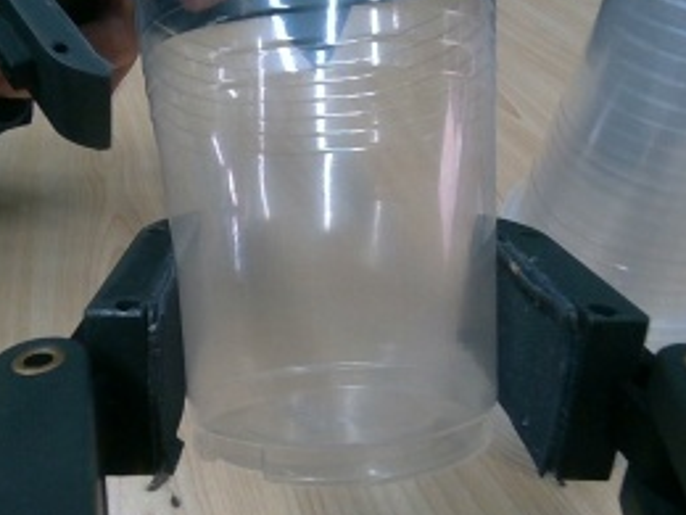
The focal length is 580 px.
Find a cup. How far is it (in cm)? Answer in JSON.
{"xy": [315, 19], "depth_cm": 7.3}
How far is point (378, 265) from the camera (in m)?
0.079
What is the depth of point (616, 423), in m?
0.074
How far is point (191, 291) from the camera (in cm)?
8.4
